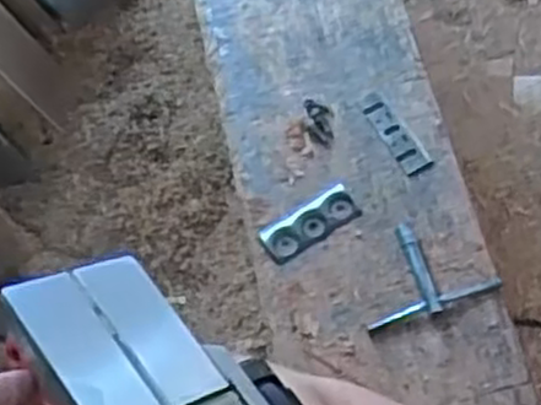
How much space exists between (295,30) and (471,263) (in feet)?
0.865

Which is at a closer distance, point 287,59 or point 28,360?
point 28,360

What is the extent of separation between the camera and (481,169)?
1.399 meters

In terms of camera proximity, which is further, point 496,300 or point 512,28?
point 512,28

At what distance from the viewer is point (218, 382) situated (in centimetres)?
45.2

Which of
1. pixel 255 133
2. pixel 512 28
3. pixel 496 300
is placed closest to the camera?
pixel 496 300

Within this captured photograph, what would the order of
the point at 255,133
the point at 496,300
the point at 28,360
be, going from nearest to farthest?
the point at 28,360 → the point at 496,300 → the point at 255,133

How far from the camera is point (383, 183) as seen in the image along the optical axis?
709mm

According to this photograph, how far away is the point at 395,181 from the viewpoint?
2.328 ft

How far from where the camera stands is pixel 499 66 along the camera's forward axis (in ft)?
4.797

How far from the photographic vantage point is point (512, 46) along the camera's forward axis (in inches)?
57.75

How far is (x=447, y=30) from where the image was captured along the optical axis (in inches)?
59.13

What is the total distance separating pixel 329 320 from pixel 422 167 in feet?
0.485

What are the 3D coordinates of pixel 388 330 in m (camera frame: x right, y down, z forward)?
(0.087, 0.095, 0.656)

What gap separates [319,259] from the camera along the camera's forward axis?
686 millimetres

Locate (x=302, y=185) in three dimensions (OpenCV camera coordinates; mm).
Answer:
(26, -13, 719)

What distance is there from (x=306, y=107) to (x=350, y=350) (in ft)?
0.691

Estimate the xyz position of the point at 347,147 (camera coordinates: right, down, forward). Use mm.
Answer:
(63, -44, 726)

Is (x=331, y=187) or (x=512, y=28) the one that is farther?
(x=512, y=28)

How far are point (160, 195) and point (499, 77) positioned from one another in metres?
0.604

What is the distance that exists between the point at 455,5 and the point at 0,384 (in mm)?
1244

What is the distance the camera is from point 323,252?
68.9cm

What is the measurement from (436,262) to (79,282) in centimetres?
30.4
